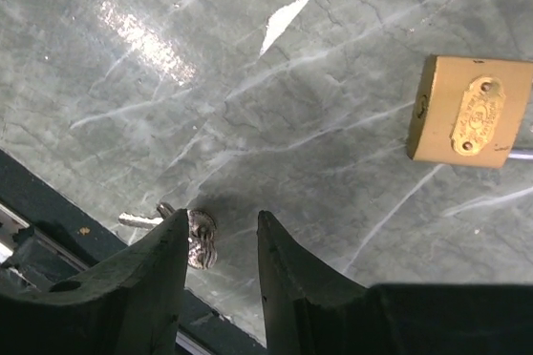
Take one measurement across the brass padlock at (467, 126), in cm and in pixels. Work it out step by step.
Real span ≈ 3.5 cm
Endpoints: (464, 164), (475, 59)
Span in pixels = sqrt((475 - 464)^2 + (164 - 59)^2) = 106 px
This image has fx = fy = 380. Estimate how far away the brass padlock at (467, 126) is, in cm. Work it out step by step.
Distance = focal length * real span / span in pixels = 380 * 3.5 / 106 = 12.5 cm
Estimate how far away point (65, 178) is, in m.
0.163
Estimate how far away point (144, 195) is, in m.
0.161
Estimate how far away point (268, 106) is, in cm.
14.2
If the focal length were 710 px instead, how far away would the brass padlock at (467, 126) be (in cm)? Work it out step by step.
Distance = focal length * real span / span in pixels = 710 * 3.5 / 106 = 23.4 cm
